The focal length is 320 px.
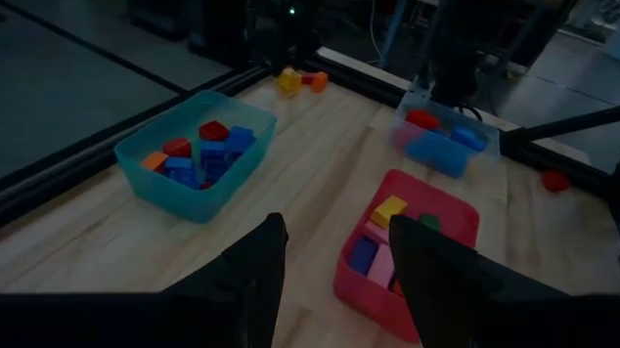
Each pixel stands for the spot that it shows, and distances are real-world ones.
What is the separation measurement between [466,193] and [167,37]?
2.875 m

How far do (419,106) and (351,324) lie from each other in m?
0.454

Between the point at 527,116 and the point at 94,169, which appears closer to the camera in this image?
the point at 94,169

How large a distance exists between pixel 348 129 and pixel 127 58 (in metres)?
2.336

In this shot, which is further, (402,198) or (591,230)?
(591,230)

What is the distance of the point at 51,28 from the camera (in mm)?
2384

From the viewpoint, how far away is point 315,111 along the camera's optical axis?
625mm

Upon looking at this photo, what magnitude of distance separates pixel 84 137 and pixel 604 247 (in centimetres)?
201.5

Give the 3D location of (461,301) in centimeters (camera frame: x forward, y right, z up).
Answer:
(6.5, 3.2, -2.7)

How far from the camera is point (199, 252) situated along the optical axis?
0.350 meters

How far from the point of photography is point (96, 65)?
2.141 metres

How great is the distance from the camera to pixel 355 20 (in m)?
3.710

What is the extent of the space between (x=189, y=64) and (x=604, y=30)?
5116mm

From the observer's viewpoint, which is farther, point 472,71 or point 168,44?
point 168,44

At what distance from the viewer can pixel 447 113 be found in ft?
2.019

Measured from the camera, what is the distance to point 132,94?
78.45 inches

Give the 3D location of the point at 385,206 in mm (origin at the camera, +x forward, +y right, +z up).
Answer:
(406, 97, -42)

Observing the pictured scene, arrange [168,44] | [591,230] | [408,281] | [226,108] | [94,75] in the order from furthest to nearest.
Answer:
[168,44], [94,75], [591,230], [226,108], [408,281]

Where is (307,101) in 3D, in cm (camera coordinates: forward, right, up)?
(64.8, -0.5, 14.9)

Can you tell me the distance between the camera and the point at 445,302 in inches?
2.80

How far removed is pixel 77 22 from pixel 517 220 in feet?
10.745

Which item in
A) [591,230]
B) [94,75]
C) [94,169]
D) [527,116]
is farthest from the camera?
[527,116]

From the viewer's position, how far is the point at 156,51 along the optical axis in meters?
2.478
